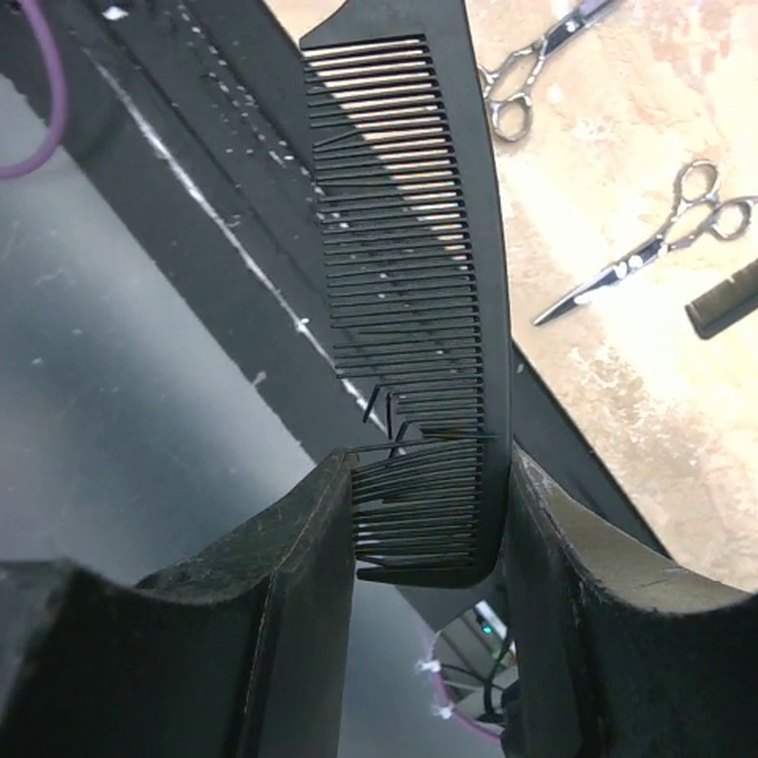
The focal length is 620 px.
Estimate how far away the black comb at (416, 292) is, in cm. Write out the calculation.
Actual span: about 3.5 cm
Edge pixels: (331, 302), (506, 282)
Span in pixels = sqrt((506 - 331)^2 + (302 - 282)^2) = 176 px
Depth = focal length * actual span / span in pixels = 620 * 3.5 / 176 = 12.3 cm
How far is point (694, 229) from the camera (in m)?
0.390
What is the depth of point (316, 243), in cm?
38.7
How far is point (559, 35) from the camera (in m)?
0.369
